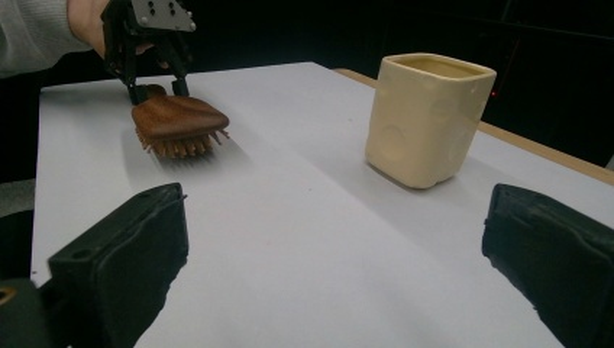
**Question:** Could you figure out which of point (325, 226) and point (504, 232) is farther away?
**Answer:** point (325, 226)

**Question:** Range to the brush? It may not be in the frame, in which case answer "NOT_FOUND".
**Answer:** roughly 0.303m

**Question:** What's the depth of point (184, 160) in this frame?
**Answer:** roughly 0.328m

